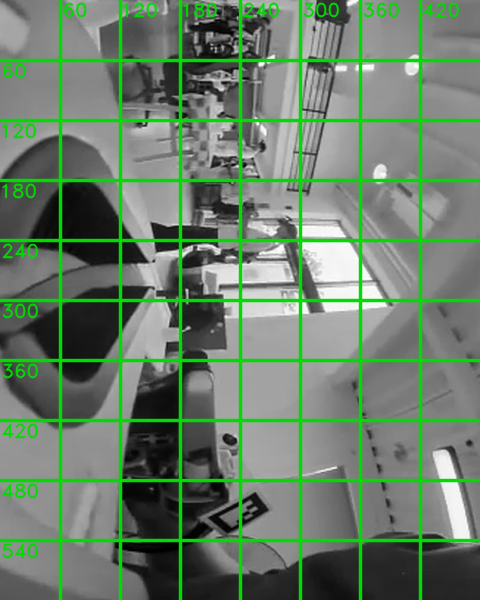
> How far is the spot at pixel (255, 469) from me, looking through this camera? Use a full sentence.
The range from the camera to the spot at pixel (255, 469) is 2.54 m.
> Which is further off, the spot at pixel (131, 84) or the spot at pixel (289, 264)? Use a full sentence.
Seen from the camera, of the spot at pixel (131, 84) and the spot at pixel (289, 264) the further one is the spot at pixel (289, 264).
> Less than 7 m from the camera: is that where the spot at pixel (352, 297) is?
yes
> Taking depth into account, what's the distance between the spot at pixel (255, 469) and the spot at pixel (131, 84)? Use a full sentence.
The spot at pixel (255, 469) and the spot at pixel (131, 84) are 4.43 m apart.
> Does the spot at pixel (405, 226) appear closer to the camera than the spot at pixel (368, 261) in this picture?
yes
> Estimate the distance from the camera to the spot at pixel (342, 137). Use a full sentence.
From the viewpoint of this photo, the spot at pixel (342, 137) is 5.03 m away.
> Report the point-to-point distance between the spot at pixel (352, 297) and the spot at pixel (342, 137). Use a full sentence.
distance from the spot at pixel (352, 297) to the spot at pixel (342, 137) is roughly 4.74 m
